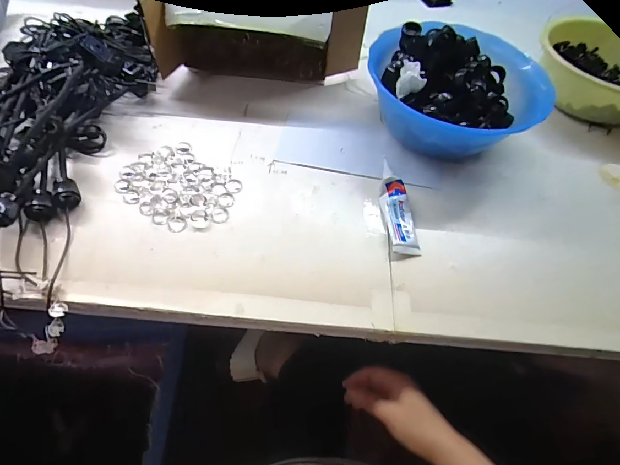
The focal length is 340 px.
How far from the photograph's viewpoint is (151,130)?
496mm

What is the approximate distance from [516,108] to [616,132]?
0.199 m

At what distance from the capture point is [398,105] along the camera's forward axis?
0.418 m

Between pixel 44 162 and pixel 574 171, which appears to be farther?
pixel 574 171

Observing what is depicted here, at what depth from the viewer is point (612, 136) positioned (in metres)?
0.537

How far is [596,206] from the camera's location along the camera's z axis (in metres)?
0.416

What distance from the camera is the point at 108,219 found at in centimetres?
41.0

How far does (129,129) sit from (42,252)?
0.212 meters

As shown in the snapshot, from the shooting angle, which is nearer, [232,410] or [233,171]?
[233,171]

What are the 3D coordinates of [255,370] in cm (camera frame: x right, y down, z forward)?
(-9.2, 23.2, 57.0)

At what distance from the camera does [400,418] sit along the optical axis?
1.211 ft

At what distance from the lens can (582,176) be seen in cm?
49.3

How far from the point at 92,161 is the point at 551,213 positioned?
62.1cm

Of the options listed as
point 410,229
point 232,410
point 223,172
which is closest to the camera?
point 410,229

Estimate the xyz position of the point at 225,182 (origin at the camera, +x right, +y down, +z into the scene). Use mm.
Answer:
(-111, -65, 445)

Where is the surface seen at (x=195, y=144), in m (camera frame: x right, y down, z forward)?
(-0.163, -0.125, 0.482)

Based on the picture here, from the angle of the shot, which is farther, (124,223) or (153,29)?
(153,29)

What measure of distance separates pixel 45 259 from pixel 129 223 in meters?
0.091

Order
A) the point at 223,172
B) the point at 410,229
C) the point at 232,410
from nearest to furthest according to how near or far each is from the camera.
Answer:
1. the point at 410,229
2. the point at 223,172
3. the point at 232,410

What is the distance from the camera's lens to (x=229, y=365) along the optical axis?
0.582 metres

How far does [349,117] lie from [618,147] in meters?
0.419

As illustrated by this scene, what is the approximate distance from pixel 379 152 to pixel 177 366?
459 mm

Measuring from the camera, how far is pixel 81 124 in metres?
0.464
